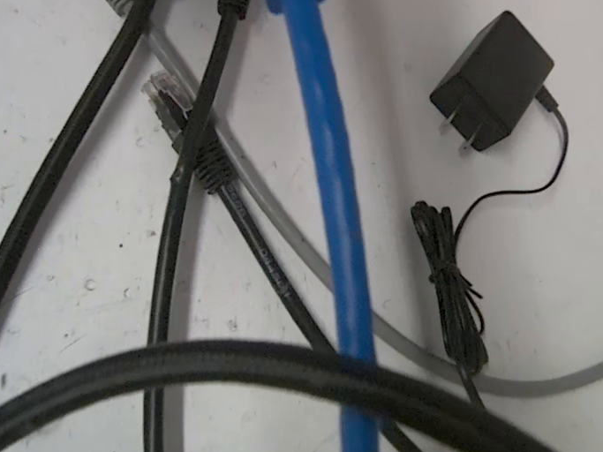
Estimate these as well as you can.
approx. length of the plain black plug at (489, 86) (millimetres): 56
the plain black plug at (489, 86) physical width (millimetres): 37
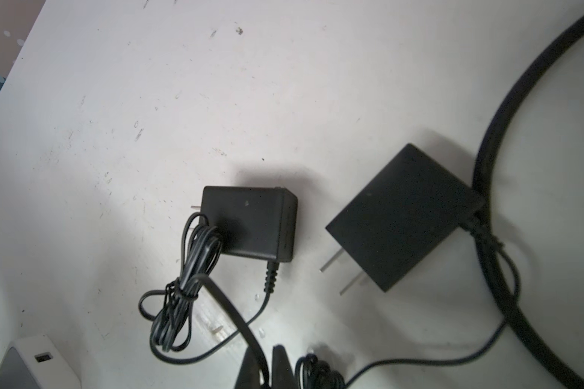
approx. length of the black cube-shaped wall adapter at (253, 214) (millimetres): 48
